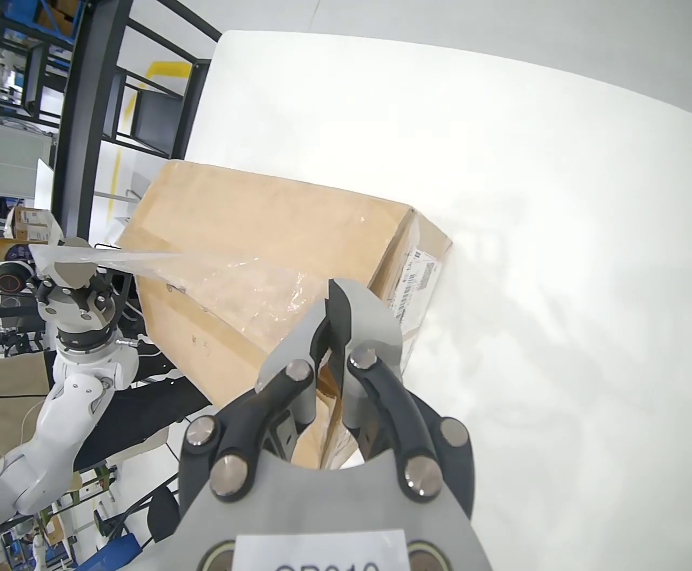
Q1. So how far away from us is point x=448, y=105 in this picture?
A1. 27 cm

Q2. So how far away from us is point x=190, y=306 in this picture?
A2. 26 cm

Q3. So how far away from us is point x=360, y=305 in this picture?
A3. 10 cm

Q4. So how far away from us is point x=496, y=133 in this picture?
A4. 25 cm

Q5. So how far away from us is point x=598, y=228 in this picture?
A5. 22 cm

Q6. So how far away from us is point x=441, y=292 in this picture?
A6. 29 cm

